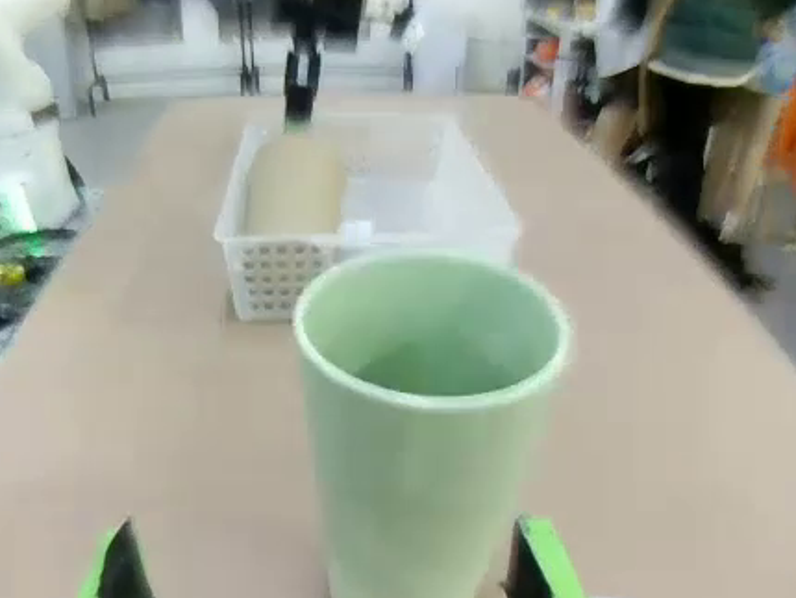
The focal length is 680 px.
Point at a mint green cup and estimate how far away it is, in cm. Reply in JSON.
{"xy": [435, 354], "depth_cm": 25.6}
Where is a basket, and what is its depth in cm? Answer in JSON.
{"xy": [419, 191], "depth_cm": 67.9}
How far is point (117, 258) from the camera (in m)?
0.58
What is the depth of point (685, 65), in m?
1.55
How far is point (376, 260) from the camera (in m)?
0.24
